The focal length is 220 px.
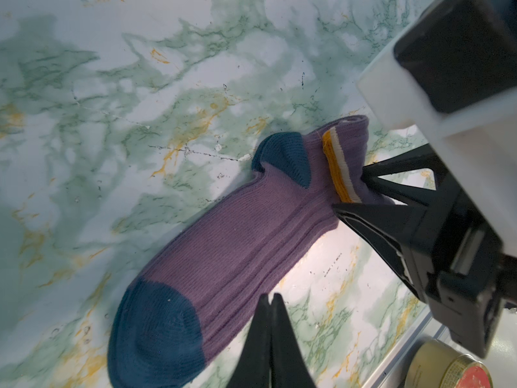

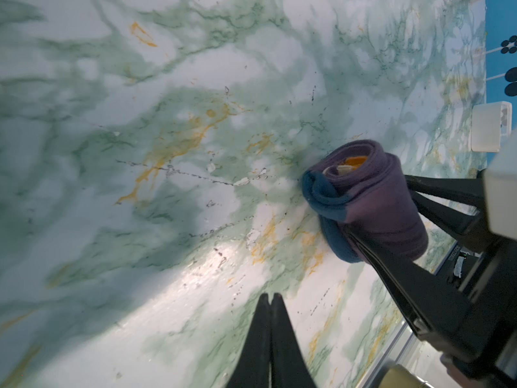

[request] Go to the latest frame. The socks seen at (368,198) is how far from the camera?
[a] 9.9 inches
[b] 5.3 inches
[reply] b
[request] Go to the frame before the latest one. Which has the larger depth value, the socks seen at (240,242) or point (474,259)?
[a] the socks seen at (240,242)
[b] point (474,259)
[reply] a
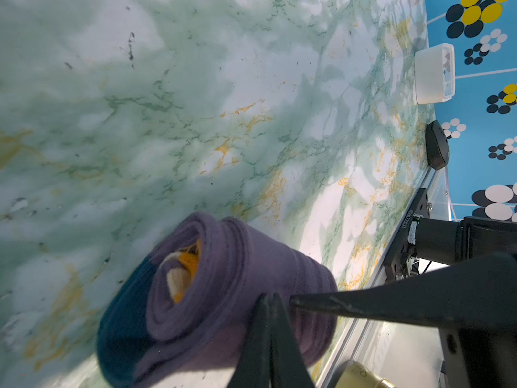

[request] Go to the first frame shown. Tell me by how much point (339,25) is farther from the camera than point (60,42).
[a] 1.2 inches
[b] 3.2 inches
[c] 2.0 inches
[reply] b
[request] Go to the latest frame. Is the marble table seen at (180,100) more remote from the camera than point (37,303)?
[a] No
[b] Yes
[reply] b
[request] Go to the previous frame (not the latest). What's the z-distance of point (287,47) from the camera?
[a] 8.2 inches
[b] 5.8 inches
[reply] b
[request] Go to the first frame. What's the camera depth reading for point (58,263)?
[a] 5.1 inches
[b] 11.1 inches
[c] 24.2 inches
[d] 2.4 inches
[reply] a
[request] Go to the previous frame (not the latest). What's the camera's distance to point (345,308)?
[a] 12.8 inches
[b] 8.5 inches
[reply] b
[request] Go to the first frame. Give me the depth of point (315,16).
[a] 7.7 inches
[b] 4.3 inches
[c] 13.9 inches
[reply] a
